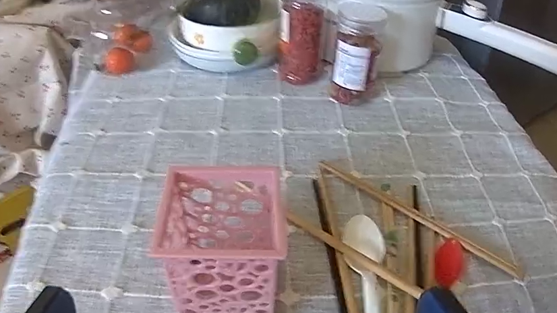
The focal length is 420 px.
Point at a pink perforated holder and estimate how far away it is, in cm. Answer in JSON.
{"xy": [219, 229], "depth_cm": 28.6}
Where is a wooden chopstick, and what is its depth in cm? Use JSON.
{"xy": [473, 248], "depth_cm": 32.7}
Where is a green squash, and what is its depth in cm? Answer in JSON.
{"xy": [226, 1], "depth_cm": 52.4}
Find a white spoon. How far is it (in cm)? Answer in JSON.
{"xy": [361, 233], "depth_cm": 34.3}
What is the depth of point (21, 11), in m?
0.583
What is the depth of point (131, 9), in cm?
53.6
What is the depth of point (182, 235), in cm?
28.2
